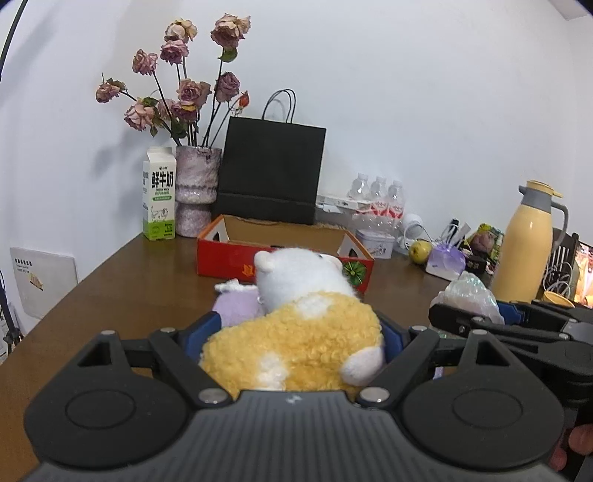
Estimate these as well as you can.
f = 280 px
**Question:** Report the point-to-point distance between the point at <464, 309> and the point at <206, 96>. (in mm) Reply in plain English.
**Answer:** The actual distance between the point at <464, 309> and the point at <206, 96> is close to 622 mm.

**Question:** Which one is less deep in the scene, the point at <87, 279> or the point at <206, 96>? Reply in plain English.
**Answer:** Of the point at <206, 96> and the point at <87, 279>, the one nearer the lens is the point at <87, 279>.

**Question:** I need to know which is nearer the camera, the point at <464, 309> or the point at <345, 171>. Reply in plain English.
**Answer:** Out of the point at <464, 309> and the point at <345, 171>, closest to the camera is the point at <464, 309>.

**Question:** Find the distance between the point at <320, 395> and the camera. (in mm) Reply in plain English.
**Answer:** The distance between the lens and the point at <320, 395> is 60 mm.

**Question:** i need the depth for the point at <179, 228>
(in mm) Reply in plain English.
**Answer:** The camera is separated from the point at <179, 228> by 694 mm.

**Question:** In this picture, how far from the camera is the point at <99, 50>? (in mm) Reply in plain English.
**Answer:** From where the picture was taken, the point at <99, 50> is about 567 mm away.

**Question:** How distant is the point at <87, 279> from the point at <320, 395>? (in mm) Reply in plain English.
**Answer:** The distance of the point at <320, 395> from the point at <87, 279> is about 504 mm.

